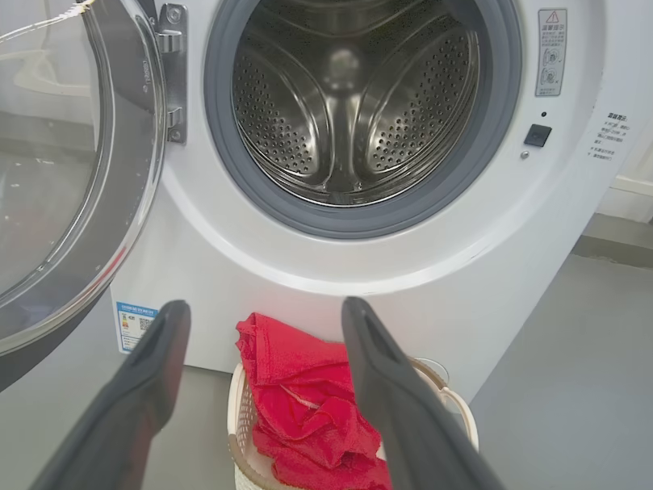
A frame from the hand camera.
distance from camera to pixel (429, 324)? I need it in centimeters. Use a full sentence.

Pixel (429, 324) lies at roughly 55.8 cm from the camera.

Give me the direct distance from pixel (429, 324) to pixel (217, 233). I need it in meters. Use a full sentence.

The 3D distance between pixel (429, 324) and pixel (217, 233) comes to 0.320 m.

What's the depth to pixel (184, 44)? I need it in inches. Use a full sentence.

Pixel (184, 44) has a depth from the camera of 16.1 in.

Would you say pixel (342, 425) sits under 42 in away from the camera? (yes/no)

Yes

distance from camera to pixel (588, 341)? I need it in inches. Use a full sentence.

The depth of pixel (588, 341) is 43.7 in.

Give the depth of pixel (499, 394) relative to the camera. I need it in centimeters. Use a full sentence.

Pixel (499, 394) sits 81.8 cm from the camera.

